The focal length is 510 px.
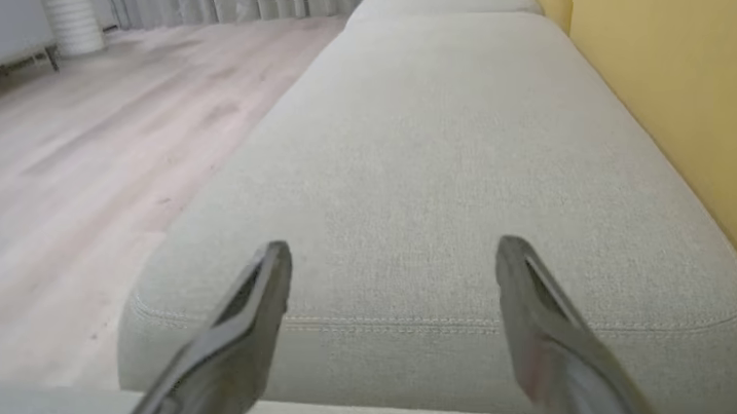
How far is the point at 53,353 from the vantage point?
0.883 m

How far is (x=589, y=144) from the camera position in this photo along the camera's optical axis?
1.843 feet

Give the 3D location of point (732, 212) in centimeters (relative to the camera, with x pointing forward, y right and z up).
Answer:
(46.8, 34.7, -0.5)

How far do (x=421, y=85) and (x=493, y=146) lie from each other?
0.238 meters

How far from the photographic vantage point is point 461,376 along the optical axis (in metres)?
0.375

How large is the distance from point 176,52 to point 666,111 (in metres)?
2.731

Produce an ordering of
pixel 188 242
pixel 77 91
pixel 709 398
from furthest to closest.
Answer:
pixel 77 91
pixel 188 242
pixel 709 398

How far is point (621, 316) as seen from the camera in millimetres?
366

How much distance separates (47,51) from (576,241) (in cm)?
306.1

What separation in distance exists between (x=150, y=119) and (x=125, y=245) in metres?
0.880

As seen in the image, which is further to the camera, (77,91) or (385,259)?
(77,91)

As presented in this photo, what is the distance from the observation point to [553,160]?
52.4 cm

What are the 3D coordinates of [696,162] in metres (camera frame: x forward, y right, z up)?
(0.543, 0.360, 0.049)

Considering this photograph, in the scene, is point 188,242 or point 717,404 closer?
point 717,404

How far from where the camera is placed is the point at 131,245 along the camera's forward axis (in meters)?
1.161

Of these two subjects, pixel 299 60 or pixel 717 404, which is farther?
pixel 299 60

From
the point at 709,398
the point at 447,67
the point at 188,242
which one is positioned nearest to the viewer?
the point at 709,398

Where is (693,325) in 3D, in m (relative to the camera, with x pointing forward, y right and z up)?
(0.361, 0.239, -0.087)

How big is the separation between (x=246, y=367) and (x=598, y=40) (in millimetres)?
1041

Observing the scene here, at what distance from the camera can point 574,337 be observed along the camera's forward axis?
81 millimetres

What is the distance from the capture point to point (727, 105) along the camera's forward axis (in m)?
0.488

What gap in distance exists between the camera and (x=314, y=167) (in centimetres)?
55.3

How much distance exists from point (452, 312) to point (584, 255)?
0.118 meters
